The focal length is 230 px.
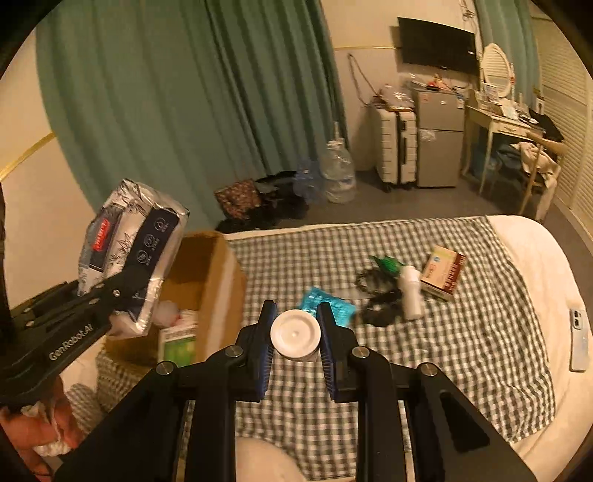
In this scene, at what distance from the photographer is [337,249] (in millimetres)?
498

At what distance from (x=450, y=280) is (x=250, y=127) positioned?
1976 mm

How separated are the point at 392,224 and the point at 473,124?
1.747 metres

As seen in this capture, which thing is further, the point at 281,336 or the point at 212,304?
the point at 212,304

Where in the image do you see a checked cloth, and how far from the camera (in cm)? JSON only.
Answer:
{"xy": [463, 352], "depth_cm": 28.1}

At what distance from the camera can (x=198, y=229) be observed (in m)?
1.235

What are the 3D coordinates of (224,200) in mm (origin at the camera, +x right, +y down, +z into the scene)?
(-541, -364, 1627)

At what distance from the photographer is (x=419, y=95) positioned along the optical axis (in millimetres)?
1095

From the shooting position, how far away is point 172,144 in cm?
100.0

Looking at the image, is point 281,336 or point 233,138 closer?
point 281,336

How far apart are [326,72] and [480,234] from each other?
1.715 metres

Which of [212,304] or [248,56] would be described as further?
[248,56]

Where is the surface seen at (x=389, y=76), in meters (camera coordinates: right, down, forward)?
(0.730, -1.359, 1.308)

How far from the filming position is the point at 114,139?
2.087ft

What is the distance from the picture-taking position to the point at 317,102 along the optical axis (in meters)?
1.639

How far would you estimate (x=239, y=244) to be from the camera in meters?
0.568

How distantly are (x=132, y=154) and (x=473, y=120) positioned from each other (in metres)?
2.315

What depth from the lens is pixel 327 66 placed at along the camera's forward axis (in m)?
1.380
